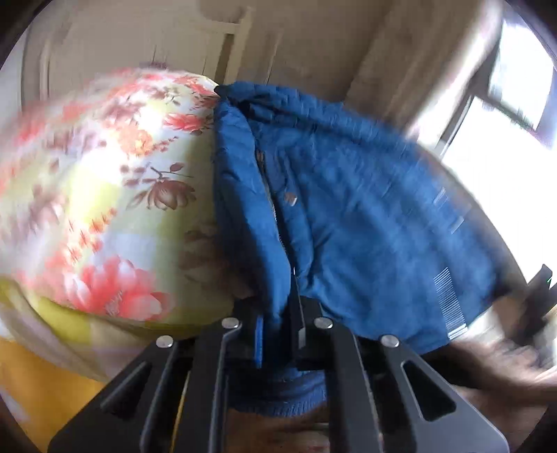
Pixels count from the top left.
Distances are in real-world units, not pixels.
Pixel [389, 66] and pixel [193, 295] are 128 cm apart.
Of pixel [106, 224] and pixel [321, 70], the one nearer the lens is pixel [106, 224].
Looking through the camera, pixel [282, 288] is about 10 cm away.
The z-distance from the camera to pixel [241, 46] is 85 cm.
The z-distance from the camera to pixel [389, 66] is 78 cm.
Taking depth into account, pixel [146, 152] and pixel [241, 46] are 115 cm apart.
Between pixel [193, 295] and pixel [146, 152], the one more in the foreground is pixel [193, 295].
